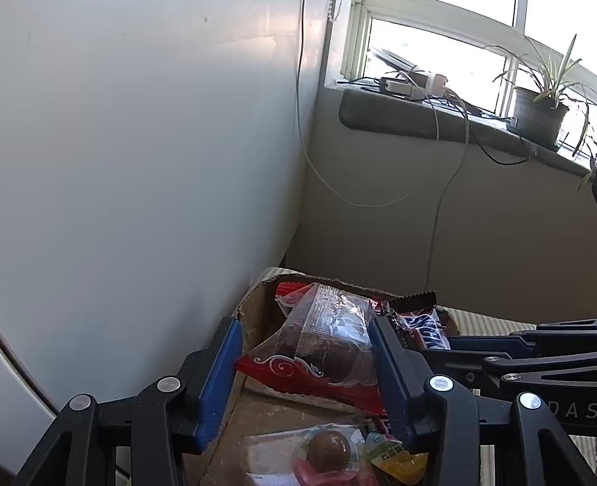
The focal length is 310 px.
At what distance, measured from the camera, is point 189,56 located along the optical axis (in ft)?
0.502

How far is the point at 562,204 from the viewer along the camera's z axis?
521 millimetres

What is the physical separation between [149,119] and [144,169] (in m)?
0.026

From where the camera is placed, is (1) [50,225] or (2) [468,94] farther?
(2) [468,94]

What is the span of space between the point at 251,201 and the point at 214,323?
0.139m

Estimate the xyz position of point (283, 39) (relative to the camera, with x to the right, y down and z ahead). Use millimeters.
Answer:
(-18, -231, 302)

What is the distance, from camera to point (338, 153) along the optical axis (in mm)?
615

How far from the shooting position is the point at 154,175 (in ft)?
0.516

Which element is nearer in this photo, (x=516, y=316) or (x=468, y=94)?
(x=516, y=316)

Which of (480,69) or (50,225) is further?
(480,69)

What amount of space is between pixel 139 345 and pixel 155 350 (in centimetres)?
2.5

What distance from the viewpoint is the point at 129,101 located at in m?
0.119

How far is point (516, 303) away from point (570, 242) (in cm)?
21.6

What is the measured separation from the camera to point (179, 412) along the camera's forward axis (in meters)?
0.068

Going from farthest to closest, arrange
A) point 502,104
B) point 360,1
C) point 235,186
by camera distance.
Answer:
point 502,104 → point 360,1 → point 235,186

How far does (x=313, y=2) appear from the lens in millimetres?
367

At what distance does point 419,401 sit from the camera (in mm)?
68

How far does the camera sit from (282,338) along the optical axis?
0.105 m

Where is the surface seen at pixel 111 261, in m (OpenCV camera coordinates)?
(-0.093, 0.009, 0.135)

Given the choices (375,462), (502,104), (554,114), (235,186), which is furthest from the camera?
(502,104)

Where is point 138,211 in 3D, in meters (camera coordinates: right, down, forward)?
(-0.085, -0.017, 0.151)

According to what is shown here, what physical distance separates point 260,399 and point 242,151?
217 mm

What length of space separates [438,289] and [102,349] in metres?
0.713
